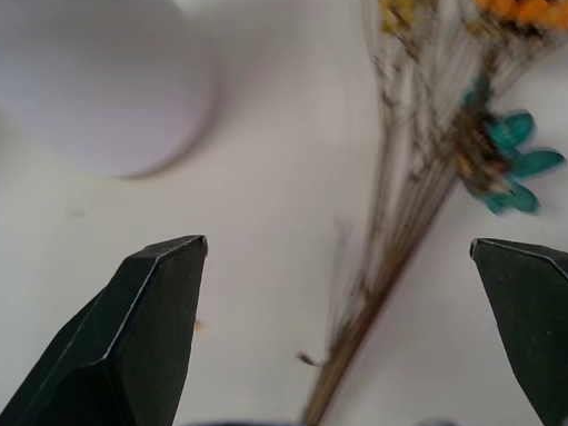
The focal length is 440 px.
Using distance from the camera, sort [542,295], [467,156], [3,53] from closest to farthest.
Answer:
1. [542,295]
2. [3,53]
3. [467,156]

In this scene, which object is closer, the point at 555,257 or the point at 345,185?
the point at 555,257

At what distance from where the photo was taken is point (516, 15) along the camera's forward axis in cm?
14.5

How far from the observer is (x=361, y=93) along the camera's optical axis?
19.3 centimetres

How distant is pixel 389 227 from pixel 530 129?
0.060m

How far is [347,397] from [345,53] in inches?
5.81

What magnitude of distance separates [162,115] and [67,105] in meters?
0.037

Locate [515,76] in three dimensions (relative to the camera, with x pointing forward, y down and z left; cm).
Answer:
(17.3, -5.6, -9.4)

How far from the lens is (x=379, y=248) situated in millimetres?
166

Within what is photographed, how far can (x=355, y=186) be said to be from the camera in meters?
0.179

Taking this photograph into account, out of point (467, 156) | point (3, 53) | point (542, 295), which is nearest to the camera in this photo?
point (542, 295)

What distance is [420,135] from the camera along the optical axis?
17.8cm

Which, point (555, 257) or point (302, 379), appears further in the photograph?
point (302, 379)

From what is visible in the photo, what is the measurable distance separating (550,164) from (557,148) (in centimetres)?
2.0

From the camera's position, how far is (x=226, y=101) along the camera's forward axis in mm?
213

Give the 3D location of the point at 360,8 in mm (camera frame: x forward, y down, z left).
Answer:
(208, -98, -37)

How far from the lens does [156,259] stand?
0.255 feet

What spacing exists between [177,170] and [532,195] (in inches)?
5.82

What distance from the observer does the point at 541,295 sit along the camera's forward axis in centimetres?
7.6

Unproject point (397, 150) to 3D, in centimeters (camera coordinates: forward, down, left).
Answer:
(17.9, -2.6, -4.7)

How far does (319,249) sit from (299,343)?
0.119 ft

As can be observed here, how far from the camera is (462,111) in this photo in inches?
6.78

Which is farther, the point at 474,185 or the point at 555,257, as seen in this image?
the point at 474,185
